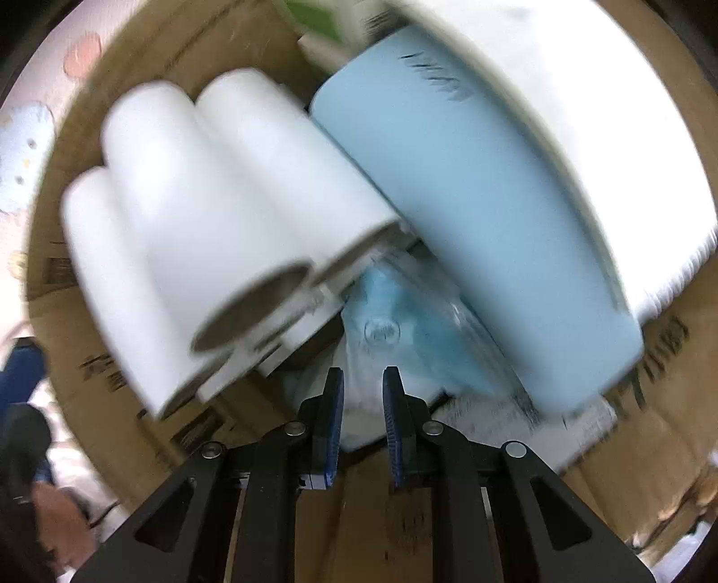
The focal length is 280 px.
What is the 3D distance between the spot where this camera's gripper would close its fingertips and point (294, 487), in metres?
0.076

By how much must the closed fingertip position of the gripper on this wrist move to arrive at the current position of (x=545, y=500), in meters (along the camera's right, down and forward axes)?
(0.048, 0.016, -0.083)

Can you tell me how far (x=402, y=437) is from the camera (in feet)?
0.253

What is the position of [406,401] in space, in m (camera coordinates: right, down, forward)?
(0.017, 0.036, 0.093)

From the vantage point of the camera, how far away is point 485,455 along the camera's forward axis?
66 millimetres

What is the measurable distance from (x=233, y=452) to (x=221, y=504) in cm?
1.8

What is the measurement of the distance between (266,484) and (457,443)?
0.054 meters

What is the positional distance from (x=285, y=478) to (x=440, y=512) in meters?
0.038

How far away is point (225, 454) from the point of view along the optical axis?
0.205 feet

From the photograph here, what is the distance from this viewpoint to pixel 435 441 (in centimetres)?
7.2

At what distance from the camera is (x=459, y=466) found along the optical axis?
0.060 metres

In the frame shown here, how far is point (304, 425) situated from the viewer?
76 mm

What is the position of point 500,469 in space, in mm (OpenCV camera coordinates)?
(40, 48, 60)

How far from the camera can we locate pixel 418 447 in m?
0.075

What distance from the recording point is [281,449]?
0.064m

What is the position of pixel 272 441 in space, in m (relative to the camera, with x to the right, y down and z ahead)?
(-0.024, 0.039, 0.067)

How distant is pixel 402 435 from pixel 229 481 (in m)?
0.053

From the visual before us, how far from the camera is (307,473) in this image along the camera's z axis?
2.38 inches
